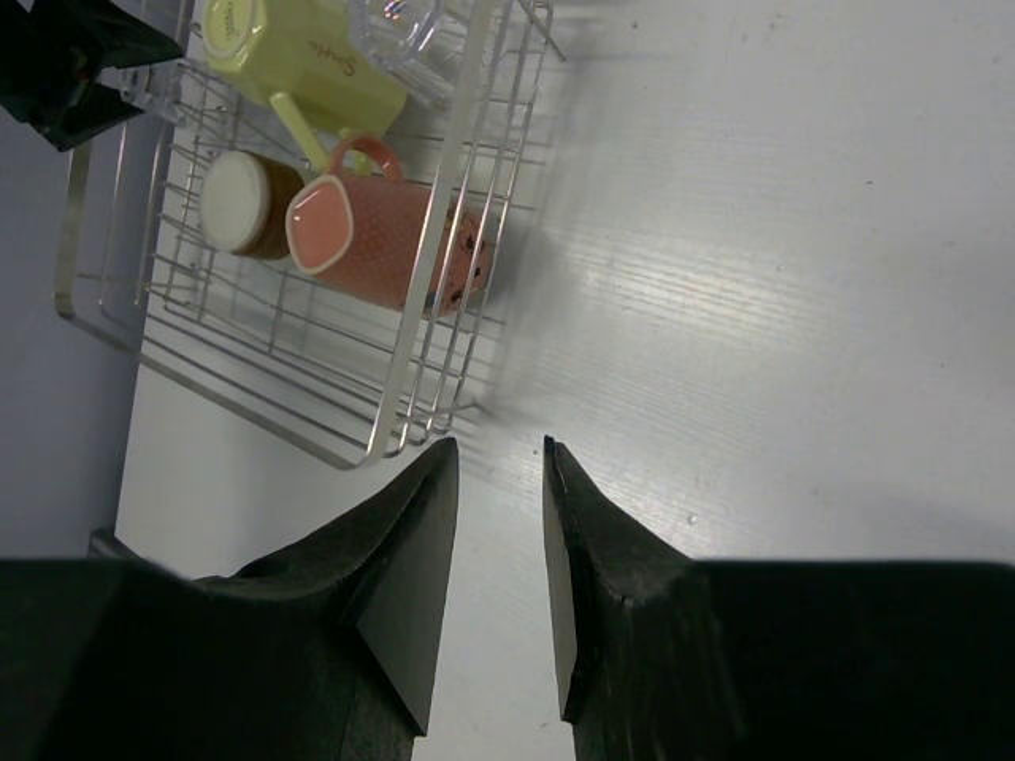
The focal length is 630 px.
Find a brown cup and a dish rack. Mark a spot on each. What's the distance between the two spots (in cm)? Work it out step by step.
Brown cup: at (248, 191), depth ≈ 38.9 cm
Dish rack: at (357, 381), depth ≈ 49.2 cm
Difference in the image plane ≈ 12.8 cm
Depth difference = 49.2 - 38.9 = 10.3 cm
Total distance = sqrt(difference in the image plane^2 + depth difference^2) = sqrt(12.8^2 + 10.3^2) = 16.4 cm
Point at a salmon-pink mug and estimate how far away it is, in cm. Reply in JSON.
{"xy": [354, 225], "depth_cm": 32.0}
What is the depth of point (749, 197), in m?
0.338
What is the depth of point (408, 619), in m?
0.091
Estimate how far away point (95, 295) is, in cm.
65.0
